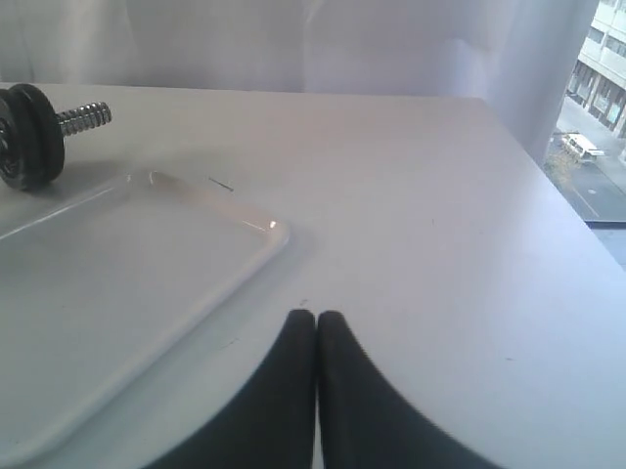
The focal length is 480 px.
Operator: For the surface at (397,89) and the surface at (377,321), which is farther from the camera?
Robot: My answer is the surface at (397,89).
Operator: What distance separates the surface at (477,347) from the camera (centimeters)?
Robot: Looks like 34.4cm.
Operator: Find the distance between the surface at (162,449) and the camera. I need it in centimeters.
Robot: Its depth is about 27.4cm.
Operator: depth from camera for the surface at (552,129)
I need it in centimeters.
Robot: Close to 73.2cm.
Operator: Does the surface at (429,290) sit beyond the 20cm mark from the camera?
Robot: yes
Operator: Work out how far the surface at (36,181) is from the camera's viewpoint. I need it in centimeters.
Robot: The camera is 48.0cm from the surface at (36,181).
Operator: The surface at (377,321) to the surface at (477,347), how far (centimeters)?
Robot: Straight line: 7.2cm.
